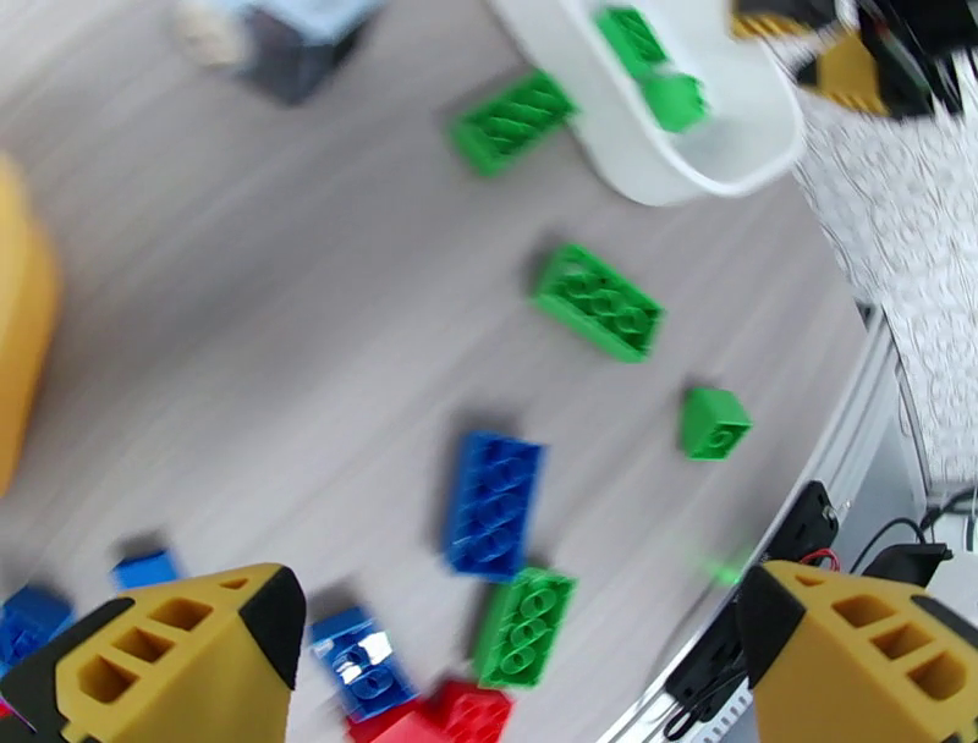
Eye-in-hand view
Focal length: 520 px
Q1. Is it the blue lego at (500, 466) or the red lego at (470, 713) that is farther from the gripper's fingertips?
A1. the red lego

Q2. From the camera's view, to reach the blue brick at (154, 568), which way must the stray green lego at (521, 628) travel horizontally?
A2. left

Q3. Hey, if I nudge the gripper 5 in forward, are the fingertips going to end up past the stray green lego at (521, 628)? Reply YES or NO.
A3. YES

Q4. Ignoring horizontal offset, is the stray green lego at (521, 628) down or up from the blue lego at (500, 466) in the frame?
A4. down

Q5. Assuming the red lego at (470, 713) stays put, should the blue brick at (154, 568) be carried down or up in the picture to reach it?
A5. down

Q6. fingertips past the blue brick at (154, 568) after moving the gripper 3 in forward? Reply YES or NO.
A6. YES

